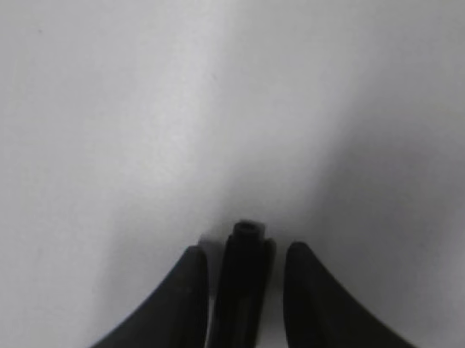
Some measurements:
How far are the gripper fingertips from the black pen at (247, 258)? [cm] 1.0 cm.
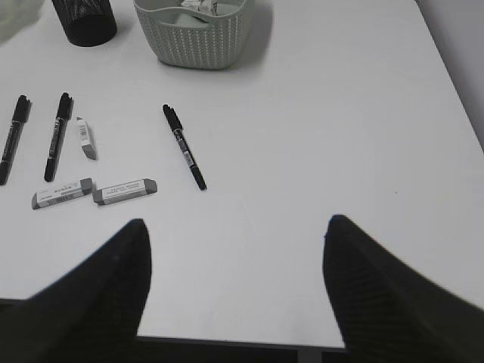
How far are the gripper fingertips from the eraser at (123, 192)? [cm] 29.9 cm.
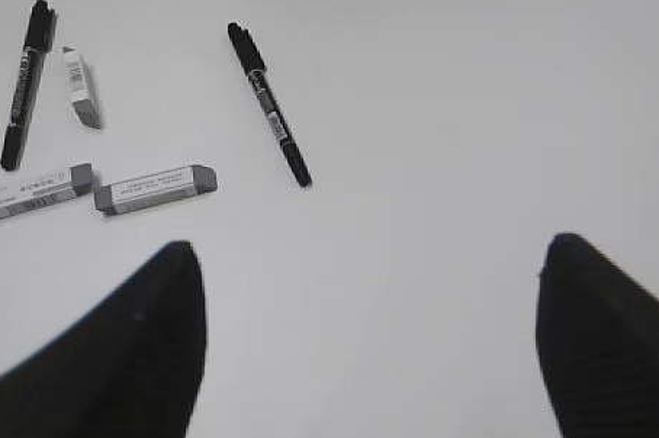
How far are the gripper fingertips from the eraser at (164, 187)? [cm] 29.9 cm.
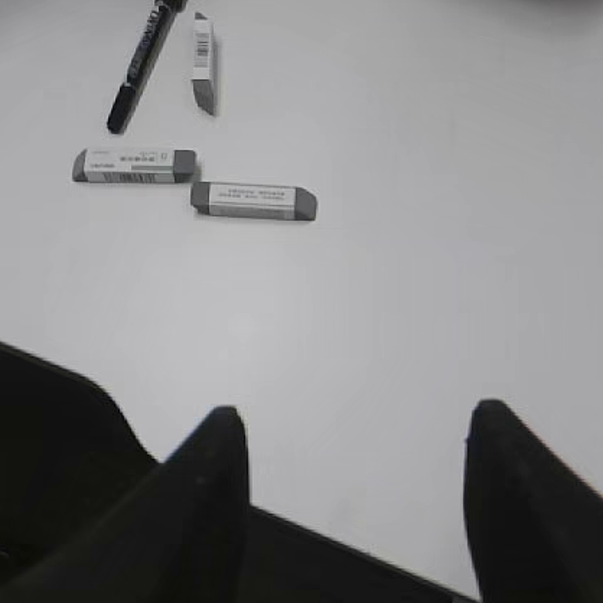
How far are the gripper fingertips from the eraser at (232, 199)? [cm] 26.6 cm.
